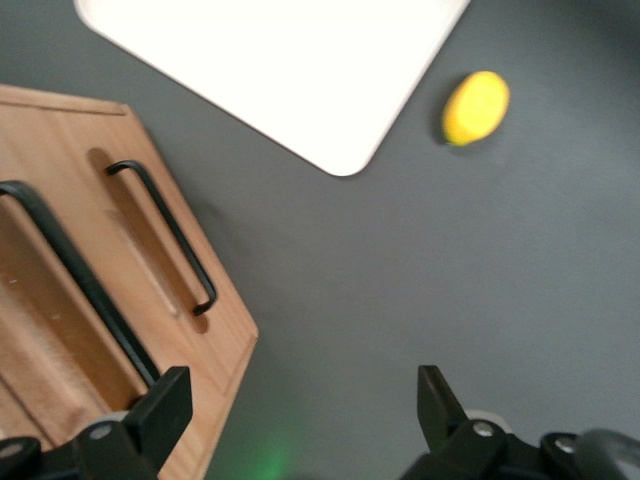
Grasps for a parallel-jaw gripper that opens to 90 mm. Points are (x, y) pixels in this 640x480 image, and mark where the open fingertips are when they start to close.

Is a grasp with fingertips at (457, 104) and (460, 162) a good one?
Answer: No

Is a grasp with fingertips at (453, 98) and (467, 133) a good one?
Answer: No

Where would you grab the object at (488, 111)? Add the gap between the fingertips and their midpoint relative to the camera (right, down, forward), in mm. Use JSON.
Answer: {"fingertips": [[437, 96], [501, 126]], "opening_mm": 84, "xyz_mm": [169, -150, 446]}

